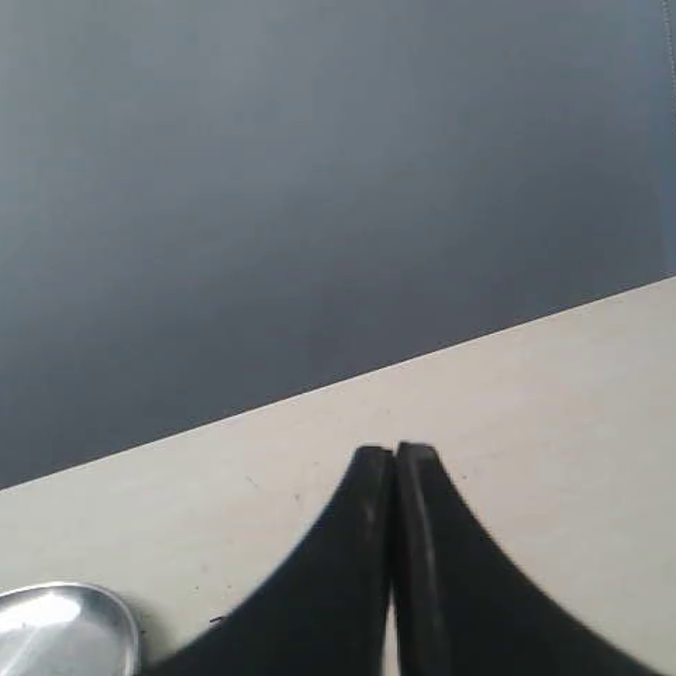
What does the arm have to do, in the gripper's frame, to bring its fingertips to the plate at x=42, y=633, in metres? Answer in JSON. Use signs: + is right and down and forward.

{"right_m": -0.222, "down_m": 0.275, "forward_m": 0.244}

